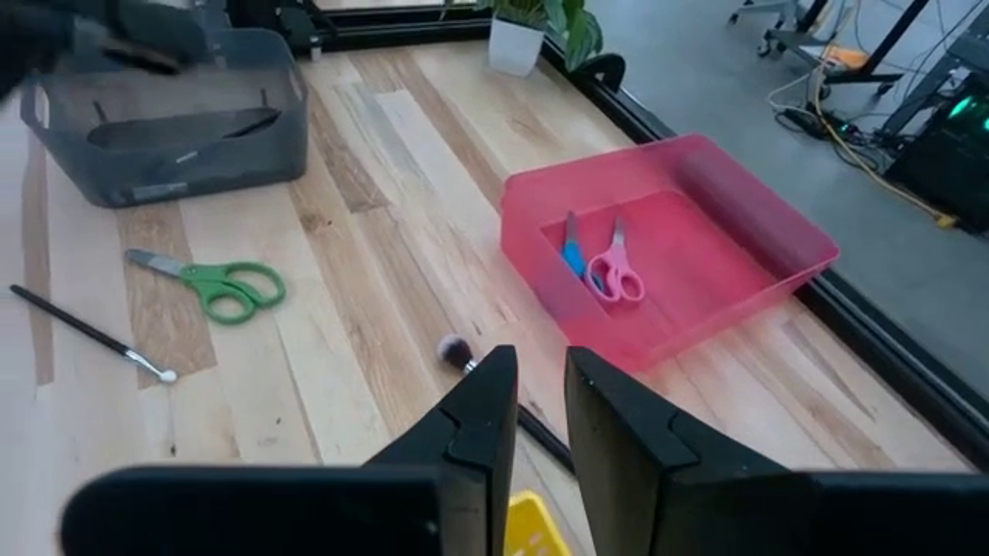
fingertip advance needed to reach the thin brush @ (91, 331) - 20.8 cm
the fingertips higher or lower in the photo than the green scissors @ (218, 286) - lower
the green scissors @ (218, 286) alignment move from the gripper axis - 22.0 cm to the left and 8.1 cm down
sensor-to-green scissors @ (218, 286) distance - 37.8 cm
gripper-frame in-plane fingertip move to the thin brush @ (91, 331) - 28.5 cm to the left and 9.5 cm down
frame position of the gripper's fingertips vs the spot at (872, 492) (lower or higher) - higher
